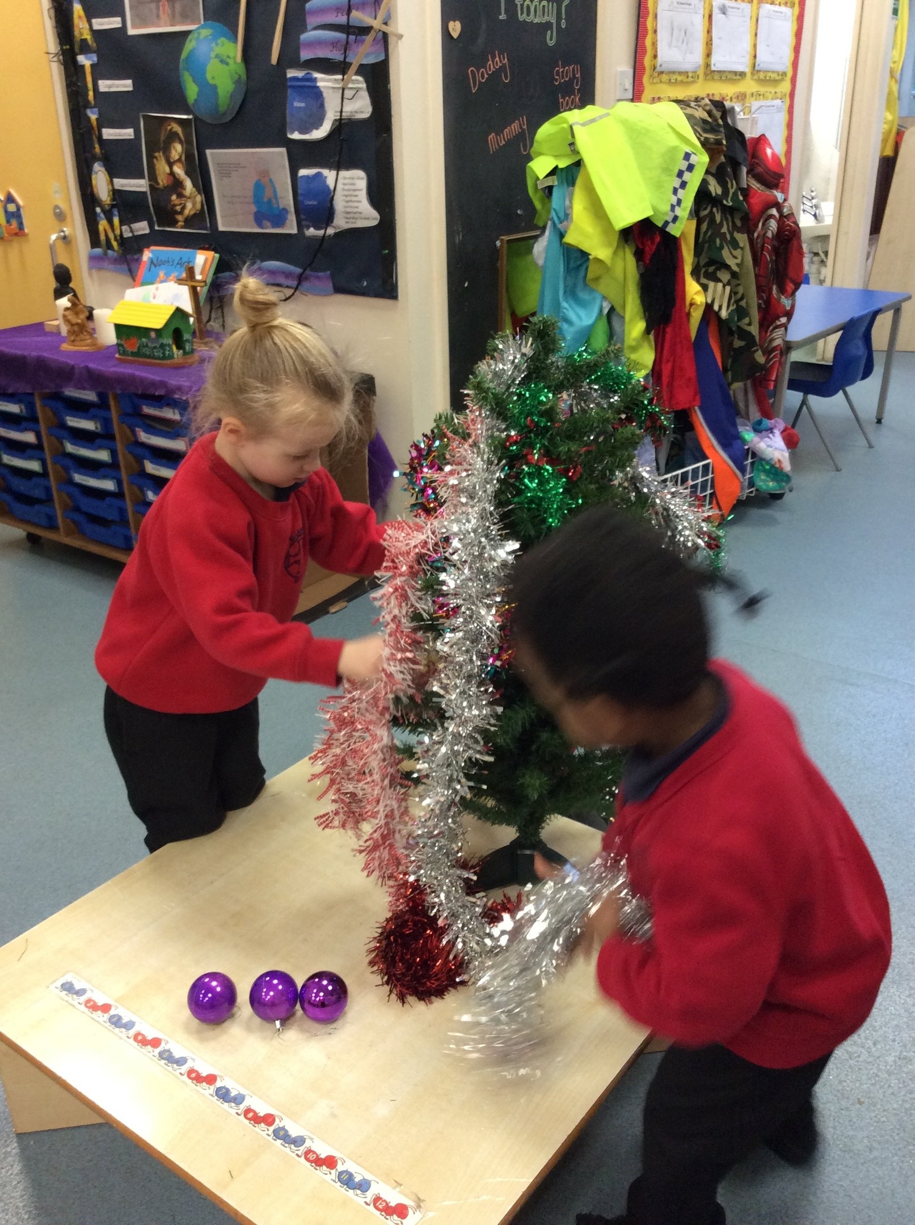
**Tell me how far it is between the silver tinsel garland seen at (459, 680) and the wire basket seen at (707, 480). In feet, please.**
Around 6.7 ft.

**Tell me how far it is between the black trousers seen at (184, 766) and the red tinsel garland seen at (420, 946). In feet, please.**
Around 1.5 ft.

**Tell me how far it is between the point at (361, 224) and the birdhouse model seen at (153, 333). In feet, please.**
Around 1.8 ft.

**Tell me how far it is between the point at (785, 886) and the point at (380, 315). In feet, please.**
Around 6.7 ft.

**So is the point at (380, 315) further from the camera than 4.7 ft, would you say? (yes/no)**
Yes.

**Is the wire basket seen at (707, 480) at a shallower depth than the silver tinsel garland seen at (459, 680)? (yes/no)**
No.

